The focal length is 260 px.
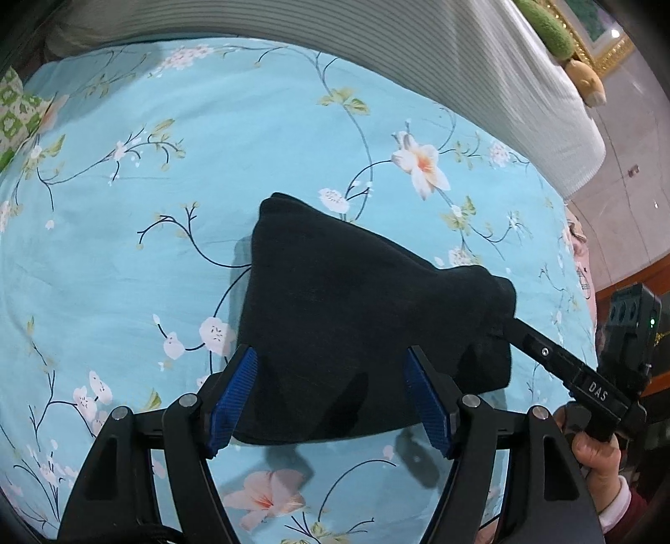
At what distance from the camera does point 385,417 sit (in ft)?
0.52

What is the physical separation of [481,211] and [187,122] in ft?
1.44

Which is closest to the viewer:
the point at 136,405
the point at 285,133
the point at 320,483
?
the point at 136,405

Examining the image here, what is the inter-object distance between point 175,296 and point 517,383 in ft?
1.26

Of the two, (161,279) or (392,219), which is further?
(392,219)

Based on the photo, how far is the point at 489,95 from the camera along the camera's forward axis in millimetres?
340

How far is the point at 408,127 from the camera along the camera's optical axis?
1.096 feet

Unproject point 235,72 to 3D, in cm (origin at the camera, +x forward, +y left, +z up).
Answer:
(24.8, 13.2, 28.5)

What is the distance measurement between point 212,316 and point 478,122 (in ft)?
1.93

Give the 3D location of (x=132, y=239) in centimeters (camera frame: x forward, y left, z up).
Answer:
(17.6, 17.9, 3.6)

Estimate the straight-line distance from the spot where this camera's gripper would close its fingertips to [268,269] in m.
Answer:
0.07

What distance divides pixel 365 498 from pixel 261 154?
36.1cm

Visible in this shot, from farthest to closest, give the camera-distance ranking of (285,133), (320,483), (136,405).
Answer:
(285,133) > (320,483) > (136,405)

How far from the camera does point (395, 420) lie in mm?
160

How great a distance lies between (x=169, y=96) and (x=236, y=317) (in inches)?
11.33

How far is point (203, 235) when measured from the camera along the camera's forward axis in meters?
0.20

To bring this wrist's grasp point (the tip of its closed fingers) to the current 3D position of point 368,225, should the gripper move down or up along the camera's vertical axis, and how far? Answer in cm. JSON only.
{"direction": "up", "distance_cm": 9.2}

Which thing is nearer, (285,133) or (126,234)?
(126,234)

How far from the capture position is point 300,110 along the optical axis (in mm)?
259

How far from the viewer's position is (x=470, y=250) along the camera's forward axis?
31.9cm

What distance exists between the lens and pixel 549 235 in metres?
0.44

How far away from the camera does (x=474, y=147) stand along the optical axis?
39.1 cm

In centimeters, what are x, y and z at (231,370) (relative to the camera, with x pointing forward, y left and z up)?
(9.1, 3.9, -3.6)

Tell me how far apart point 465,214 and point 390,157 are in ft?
0.46

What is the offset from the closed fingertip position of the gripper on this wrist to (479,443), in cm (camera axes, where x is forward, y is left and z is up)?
(-7.8, -4.1, -1.1)

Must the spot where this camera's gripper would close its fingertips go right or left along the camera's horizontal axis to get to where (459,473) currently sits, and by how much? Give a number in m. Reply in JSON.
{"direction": "right", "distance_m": 0.032}
